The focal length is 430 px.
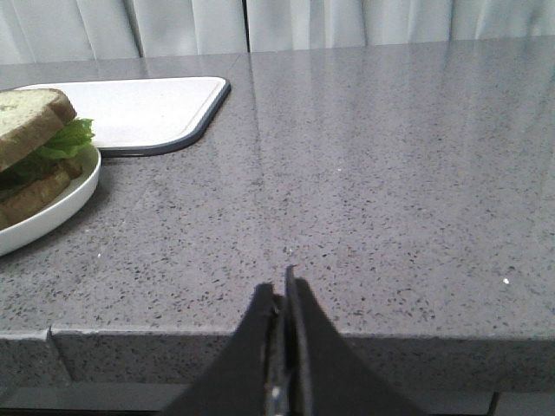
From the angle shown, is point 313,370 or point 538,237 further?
point 538,237

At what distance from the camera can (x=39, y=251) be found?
266 millimetres

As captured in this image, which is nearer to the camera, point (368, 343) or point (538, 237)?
point (368, 343)

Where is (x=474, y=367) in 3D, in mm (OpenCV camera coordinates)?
(90, 76, 195)

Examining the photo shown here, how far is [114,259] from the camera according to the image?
0.254m

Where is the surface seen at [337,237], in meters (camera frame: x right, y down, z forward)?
(0.038, 0.024, 0.258)

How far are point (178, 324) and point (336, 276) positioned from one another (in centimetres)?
8.4

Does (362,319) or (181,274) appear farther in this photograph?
(181,274)

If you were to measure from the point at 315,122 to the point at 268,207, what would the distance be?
166 millimetres

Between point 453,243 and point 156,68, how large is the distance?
1.902 ft

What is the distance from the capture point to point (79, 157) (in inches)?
13.45

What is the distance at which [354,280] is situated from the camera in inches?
8.80

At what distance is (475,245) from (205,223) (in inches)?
6.46

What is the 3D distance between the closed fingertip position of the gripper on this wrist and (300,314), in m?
0.025

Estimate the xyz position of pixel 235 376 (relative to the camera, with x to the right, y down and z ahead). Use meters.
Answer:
(-0.007, 0.030, 0.072)

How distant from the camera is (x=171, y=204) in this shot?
306 mm

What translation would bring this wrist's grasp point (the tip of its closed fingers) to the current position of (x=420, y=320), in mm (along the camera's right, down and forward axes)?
(64, 24, 81)

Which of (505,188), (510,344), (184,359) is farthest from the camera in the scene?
(505,188)

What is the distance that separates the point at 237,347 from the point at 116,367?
16.1cm

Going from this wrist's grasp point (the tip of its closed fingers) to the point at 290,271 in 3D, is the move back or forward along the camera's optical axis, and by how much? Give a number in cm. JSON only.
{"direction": "forward", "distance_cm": 10.5}

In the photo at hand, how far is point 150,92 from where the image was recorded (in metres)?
0.542

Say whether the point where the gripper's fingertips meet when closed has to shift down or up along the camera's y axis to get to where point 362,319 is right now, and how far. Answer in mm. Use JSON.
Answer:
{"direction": "down", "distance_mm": 25}

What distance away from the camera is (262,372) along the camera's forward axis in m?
0.073

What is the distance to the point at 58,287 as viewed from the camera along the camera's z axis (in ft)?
0.773

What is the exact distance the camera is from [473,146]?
35.3 cm

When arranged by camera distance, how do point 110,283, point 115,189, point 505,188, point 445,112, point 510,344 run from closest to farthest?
point 510,344, point 110,283, point 505,188, point 115,189, point 445,112

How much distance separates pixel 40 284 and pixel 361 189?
21.0 cm
